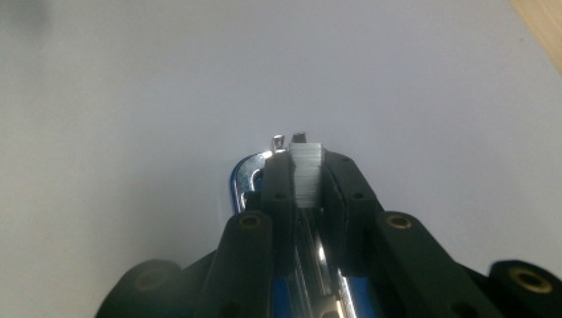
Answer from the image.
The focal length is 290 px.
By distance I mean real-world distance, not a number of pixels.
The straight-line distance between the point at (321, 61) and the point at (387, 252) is 15cm.
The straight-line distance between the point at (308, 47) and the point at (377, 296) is 16cm.
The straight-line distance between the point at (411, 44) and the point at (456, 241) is 13cm.
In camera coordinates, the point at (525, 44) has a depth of 20cm.
